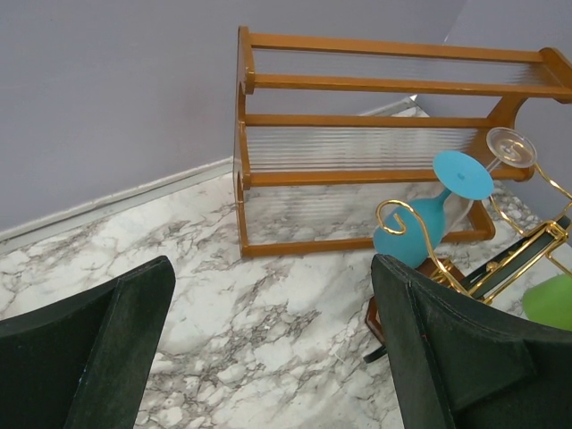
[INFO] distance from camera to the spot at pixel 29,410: 6.8 centimeters.
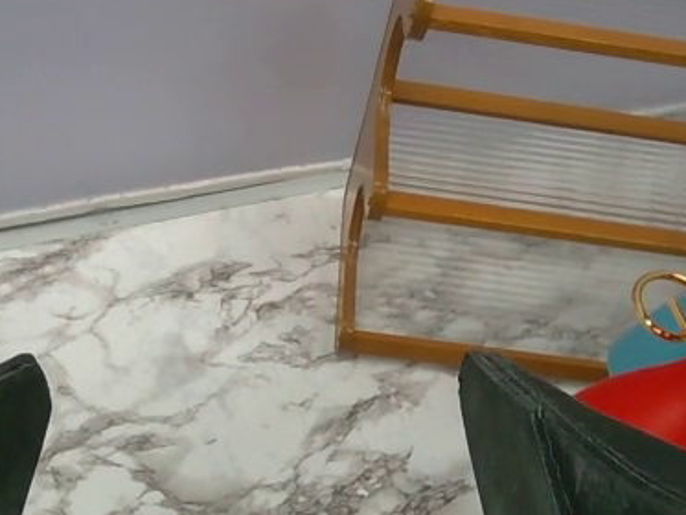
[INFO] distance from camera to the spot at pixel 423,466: 59.1 centimeters.
